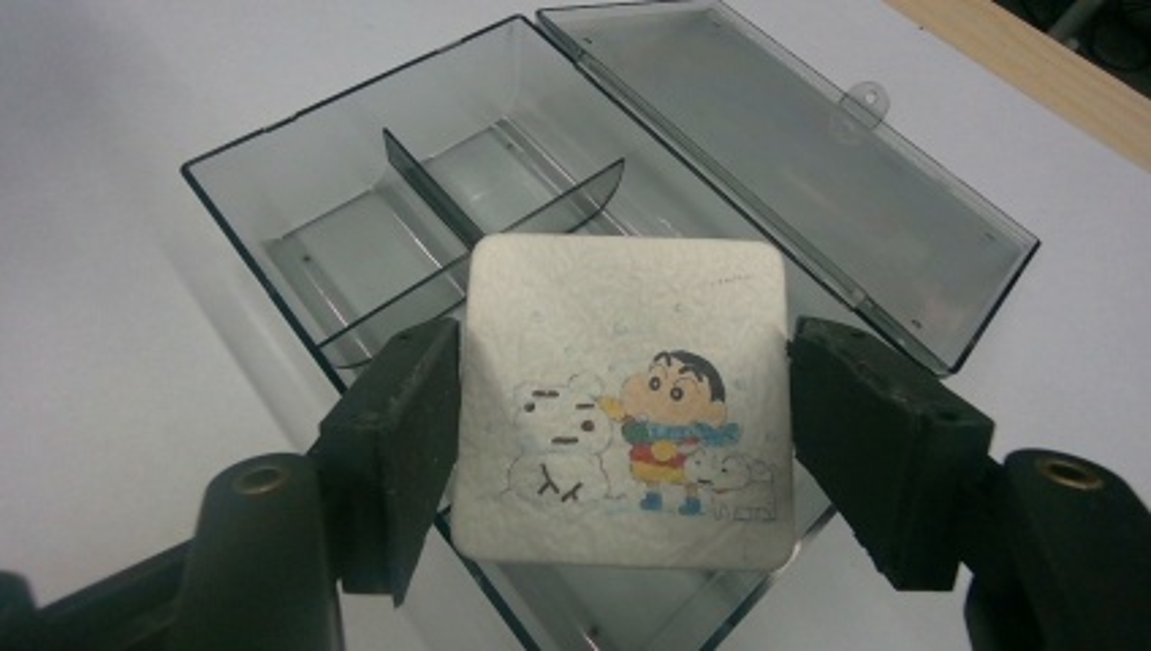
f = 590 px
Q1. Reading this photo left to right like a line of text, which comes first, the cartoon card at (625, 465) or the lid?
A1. the cartoon card

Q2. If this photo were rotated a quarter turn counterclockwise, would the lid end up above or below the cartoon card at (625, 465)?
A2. above

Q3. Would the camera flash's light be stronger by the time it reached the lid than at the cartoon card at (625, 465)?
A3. no

